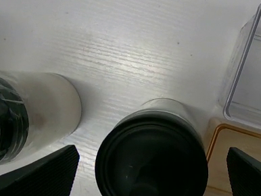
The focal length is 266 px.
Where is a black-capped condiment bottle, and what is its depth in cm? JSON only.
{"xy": [150, 170], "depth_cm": 12.6}
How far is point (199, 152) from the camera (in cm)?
13.7
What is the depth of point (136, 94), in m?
0.24
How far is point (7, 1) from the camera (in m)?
0.24
